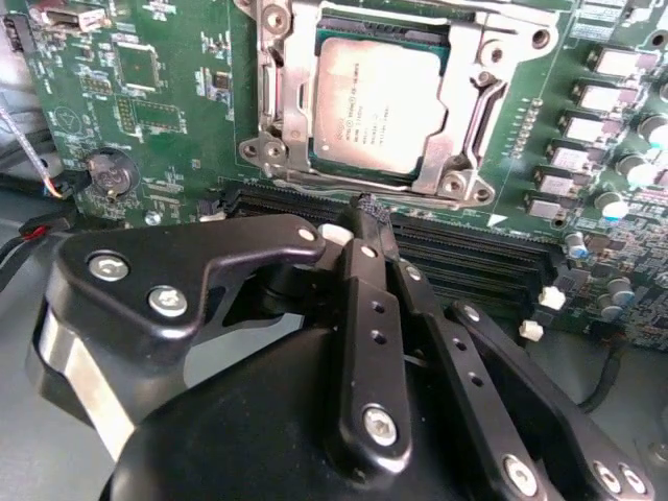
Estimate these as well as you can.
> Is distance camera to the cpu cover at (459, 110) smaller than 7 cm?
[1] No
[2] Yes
1
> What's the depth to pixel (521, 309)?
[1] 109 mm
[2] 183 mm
2
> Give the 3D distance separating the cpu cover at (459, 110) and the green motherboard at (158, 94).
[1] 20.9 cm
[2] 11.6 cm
2
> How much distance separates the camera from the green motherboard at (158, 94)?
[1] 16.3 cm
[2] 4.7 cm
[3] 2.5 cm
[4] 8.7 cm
1
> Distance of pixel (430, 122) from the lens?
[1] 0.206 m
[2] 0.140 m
2
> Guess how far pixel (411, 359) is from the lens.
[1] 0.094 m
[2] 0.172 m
1
